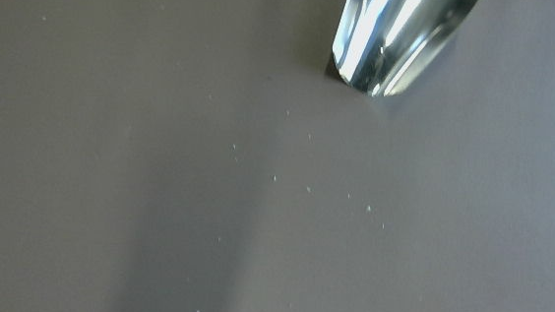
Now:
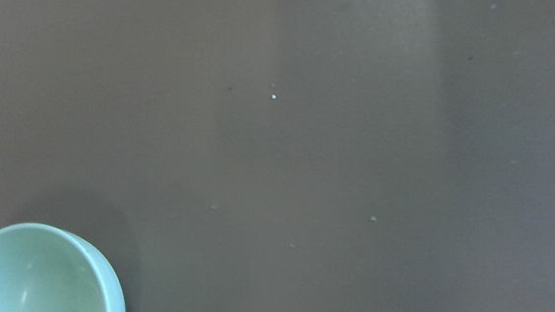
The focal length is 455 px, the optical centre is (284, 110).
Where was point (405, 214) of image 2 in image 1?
[69, 22]
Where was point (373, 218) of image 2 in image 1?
[44, 18]
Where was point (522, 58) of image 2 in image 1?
out of view
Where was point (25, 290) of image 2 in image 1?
out of view
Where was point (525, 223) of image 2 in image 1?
[151, 53]
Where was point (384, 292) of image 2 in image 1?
[30, 73]
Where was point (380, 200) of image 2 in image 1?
[55, 7]
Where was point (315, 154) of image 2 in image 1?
out of view
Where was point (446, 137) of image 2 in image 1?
out of view
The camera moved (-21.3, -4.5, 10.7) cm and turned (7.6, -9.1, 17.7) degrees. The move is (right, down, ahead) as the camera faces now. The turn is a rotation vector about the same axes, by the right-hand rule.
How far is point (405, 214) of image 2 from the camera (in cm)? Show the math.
In image 1: (69, 22)
Lens distortion: small
Corrected for the turn = (69, 22) rotated by (-7.6, 9.1, -17.7) degrees = (146, 140)
Parallax in x = 146 - 405 = -259 px
Pixels from centre = 146 - 284 = -138 px
Depth = (focal length * move right - pixels from centre * move ahead) / parallax = (455 * (-21.3) - (-138) * 10.7) / (-259) = (-9691.5 - (-1476.6)) / (-259) = -8214.9 / (-259) = 31.7 cm
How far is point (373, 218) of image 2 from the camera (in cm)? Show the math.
In image 1: (44, 18)
Lens distortion: small
Corrected for the turn = (44, 18) rotated by (-7.6, 9.1, -17.7) degrees = (124, 143)
Parallax in x = 124 - 373 = -249 px
Pixels from centre = 124 - 284 = -160 px
Depth = (focal length * move right - pixels from centre * move ahead) / parallax = (455 * (-21.3) - (-160) * 10.7) / (-249) = (-9691.5 - (-1712)) / (-249) = -7979.5 / (-249) = 32.0 cm
